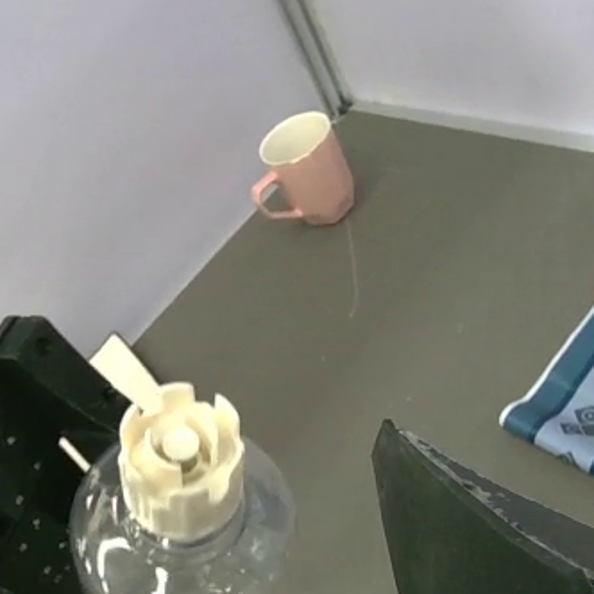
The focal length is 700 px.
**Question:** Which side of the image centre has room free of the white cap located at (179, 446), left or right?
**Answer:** right

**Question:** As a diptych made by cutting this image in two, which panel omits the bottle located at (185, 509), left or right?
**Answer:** right

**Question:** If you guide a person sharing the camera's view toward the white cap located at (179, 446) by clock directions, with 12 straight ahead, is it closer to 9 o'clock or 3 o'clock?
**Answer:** 9 o'clock

